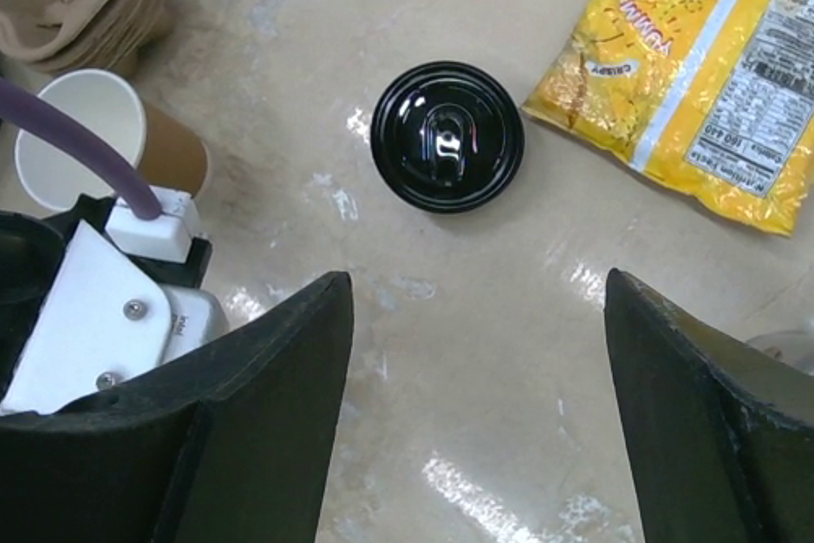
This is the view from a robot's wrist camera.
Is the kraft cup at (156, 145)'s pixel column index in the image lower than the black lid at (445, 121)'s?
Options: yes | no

yes

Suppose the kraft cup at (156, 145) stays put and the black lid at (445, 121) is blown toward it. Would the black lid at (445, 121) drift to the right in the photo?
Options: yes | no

no

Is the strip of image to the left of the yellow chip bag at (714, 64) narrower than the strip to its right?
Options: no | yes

no

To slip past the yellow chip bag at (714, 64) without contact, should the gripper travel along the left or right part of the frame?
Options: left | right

left

